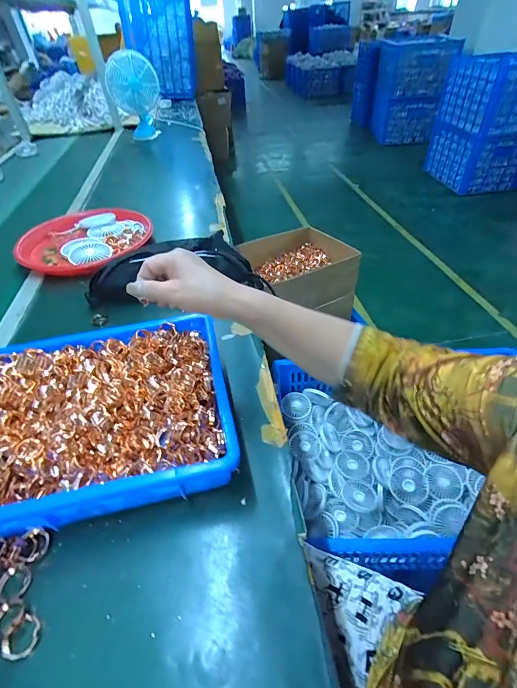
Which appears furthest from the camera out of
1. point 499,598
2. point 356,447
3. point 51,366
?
point 356,447

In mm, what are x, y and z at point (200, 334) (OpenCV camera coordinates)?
(-83, -14, 484)

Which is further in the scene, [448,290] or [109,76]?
[448,290]

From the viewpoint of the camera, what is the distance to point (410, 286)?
193.0cm

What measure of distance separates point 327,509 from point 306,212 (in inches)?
80.15

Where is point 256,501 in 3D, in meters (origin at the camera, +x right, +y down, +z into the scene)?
(-0.002, 0.168, 0.358)

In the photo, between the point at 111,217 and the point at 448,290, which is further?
the point at 448,290

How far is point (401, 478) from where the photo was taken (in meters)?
0.83

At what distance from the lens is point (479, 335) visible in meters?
1.53

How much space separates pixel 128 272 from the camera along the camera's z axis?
604mm

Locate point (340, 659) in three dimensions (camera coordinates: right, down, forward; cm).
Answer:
(10.2, 39.3, 42.0)

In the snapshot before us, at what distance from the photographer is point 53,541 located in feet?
1.09

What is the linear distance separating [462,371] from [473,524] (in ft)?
0.38

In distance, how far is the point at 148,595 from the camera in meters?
0.30

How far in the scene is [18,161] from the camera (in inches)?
49.61

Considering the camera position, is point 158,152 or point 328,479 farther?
point 158,152

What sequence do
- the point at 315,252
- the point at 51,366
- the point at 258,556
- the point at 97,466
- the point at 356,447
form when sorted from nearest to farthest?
the point at 258,556 → the point at 97,466 → the point at 51,366 → the point at 356,447 → the point at 315,252

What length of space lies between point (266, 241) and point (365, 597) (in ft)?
3.19

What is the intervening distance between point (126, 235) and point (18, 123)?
46.31 inches

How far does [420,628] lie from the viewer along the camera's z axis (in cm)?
24.9

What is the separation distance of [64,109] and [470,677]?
7.056 ft

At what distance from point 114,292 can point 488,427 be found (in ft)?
1.90

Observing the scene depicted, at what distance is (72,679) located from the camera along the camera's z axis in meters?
0.27
